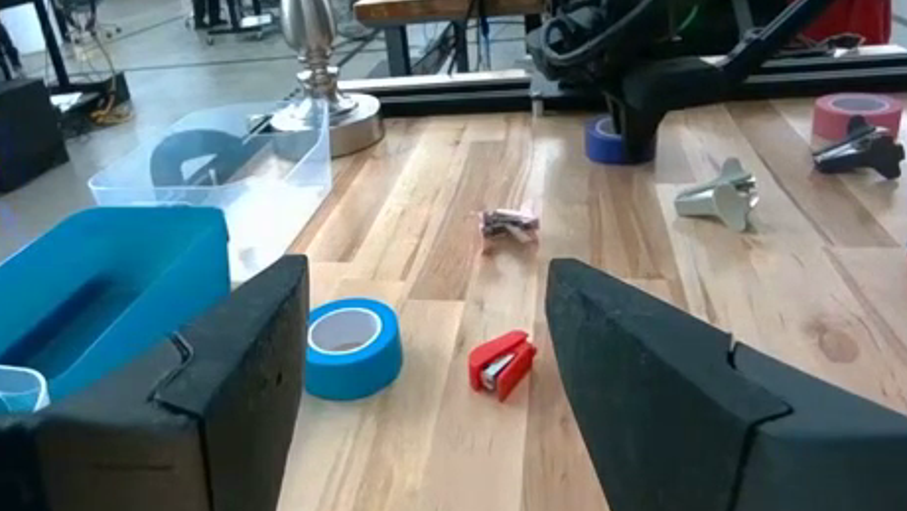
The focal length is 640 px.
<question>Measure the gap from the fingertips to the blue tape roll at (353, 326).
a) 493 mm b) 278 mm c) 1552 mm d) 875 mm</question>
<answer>b</answer>
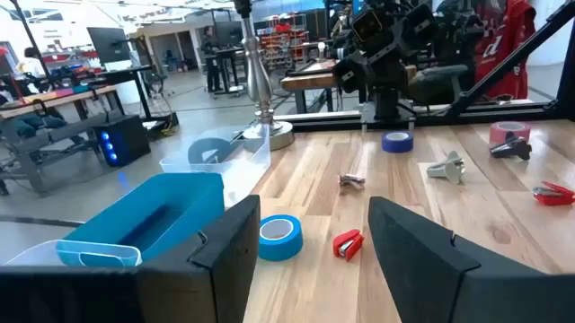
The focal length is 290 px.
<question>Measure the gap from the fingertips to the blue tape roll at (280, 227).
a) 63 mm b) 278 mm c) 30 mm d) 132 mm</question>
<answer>b</answer>
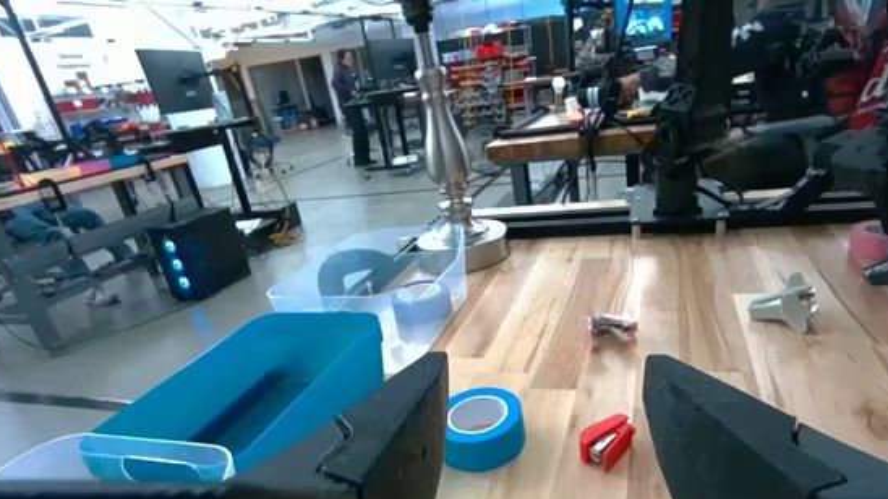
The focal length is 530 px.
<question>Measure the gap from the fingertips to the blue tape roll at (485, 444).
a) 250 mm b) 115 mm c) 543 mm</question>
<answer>a</answer>
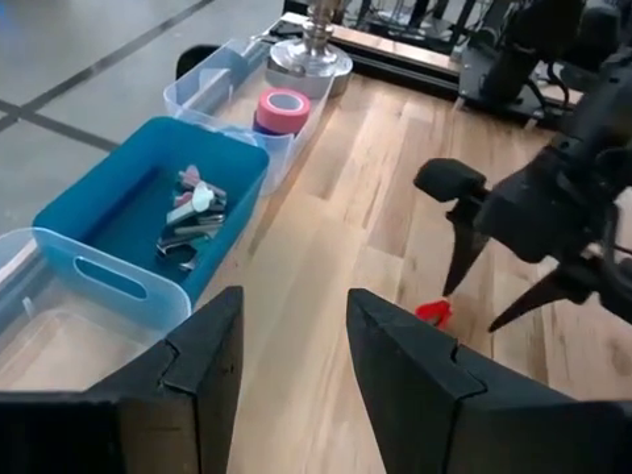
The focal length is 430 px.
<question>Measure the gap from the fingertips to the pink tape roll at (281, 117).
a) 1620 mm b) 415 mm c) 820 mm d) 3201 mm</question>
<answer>b</answer>
